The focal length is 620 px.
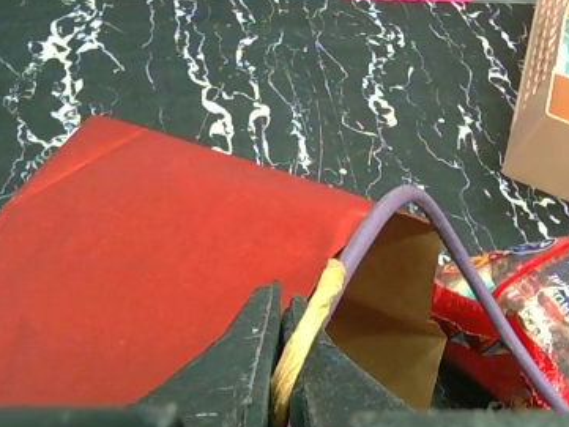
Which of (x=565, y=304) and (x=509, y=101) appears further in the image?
(x=509, y=101)

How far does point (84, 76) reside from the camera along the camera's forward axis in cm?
59.0

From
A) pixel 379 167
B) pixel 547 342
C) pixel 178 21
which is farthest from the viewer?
pixel 178 21

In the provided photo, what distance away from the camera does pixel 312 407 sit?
0.256 feet

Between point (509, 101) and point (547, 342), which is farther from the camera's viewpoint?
point (509, 101)

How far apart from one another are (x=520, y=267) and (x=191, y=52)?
38.5 cm

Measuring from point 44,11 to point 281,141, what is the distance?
280 millimetres

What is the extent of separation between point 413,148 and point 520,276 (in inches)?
8.69

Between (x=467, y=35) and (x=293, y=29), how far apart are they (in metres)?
0.21

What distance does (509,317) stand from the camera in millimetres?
397

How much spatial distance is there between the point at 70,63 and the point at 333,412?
58.6cm

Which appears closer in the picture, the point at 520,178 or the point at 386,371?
the point at 386,371

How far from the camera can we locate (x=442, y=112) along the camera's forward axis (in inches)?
25.40

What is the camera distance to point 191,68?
2.035ft

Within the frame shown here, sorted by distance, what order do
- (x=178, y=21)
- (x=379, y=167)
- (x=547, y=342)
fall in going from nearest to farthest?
1. (x=547, y=342)
2. (x=379, y=167)
3. (x=178, y=21)

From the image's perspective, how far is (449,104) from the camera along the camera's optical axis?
0.66 metres

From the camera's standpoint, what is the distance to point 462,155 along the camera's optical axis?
2.024 ft

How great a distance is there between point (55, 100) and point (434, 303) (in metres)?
0.38

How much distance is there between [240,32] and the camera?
0.66 metres

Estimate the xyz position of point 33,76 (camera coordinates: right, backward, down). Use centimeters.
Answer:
(-23.5, -57.9, -12.8)

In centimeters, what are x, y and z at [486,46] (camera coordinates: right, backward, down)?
(23.5, -72.1, -19.5)

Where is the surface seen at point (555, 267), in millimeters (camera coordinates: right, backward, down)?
(185, -419, 37)

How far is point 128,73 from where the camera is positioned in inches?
23.74
